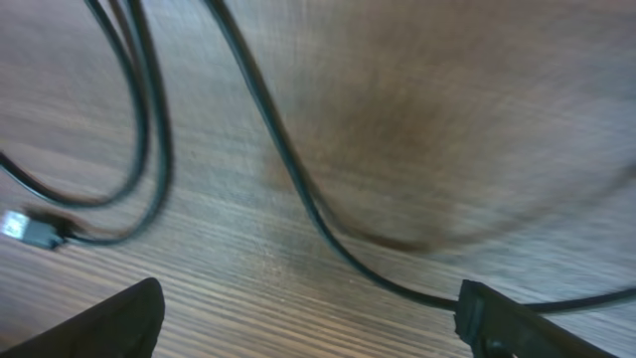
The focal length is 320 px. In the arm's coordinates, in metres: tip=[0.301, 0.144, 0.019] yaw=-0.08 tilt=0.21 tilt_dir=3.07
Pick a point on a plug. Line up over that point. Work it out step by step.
Plug: pixel (38, 230)
Spot straight below the gripper: (331, 239)
Offset right in the picture ≈ -0.147 m
Offset up in the picture ≈ -0.019 m (as if seen from straight overhead; perspective puts the point's pixel above the landing spot)
Picture right, in the arm's axes = (cos(yaw), sin(yaw)) = (cos(-0.08), sin(-0.08)) = (0.997, -0.080)
Picture up, in the arm's axes = (-sin(yaw), cos(yaw)) = (0.080, 0.997)
Move = offset right × picture right + offset up × picture up = -0.147 × (0.997, -0.080) + (-0.019) × (0.080, 0.997) = (-0.148, -0.007) m
New position = tip + move = (0.301, 0.144) + (-0.148, -0.007) = (0.153, 0.137) m
Distance to move = √((-0.148)² + (-0.007)²) = 0.148 m
Lined up before the move (within 0.02 m)? 0.148 ≥ 0.02, so no
